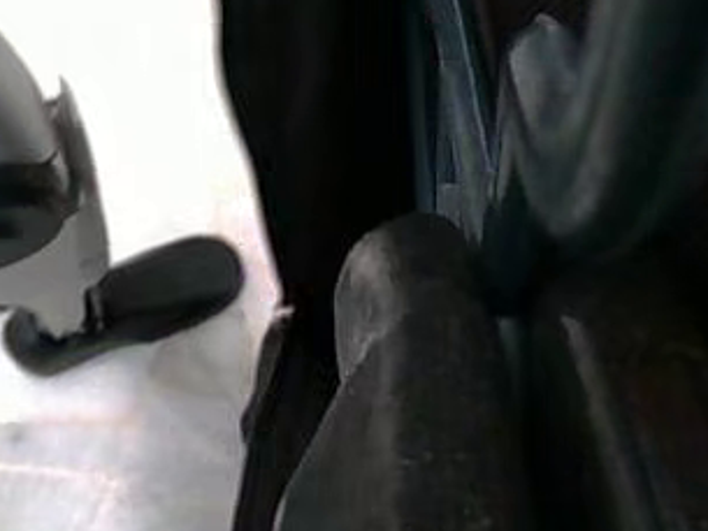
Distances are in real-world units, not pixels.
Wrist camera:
The estimated distance from pixel column 613, row 335 to pixel column 63, row 427 is 0.747 m.
The actual distance between pixel column 177, row 365 and pixel column 648, row 300 is close to 0.714 m.
Pixel column 497, row 281 sits 0.077 m from the camera.
For pixel column 690, row 434 versus pixel column 63, row 427, the deeper object is pixel column 63, row 427.
